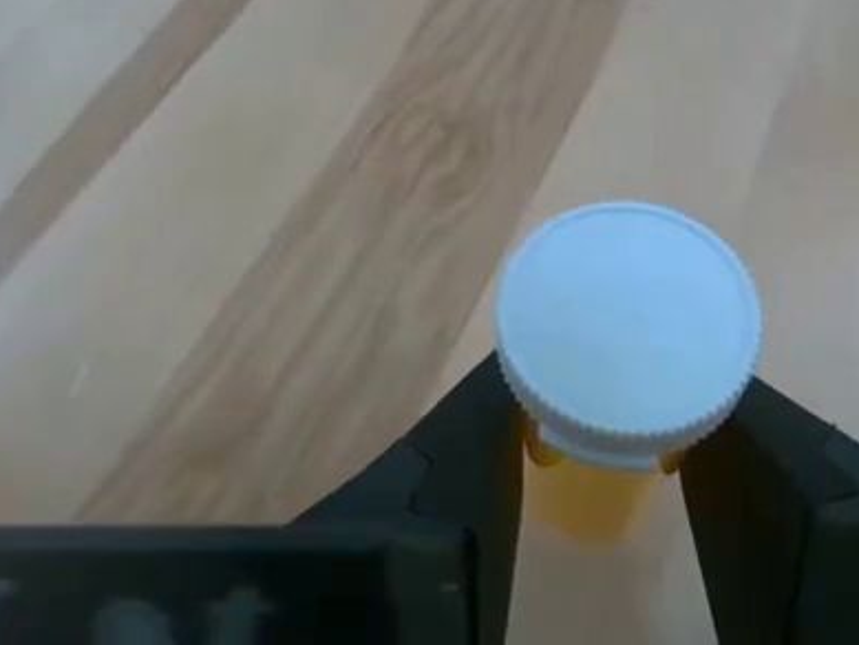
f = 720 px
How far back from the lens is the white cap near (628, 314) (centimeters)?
7.0 cm
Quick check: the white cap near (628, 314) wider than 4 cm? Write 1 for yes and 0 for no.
0
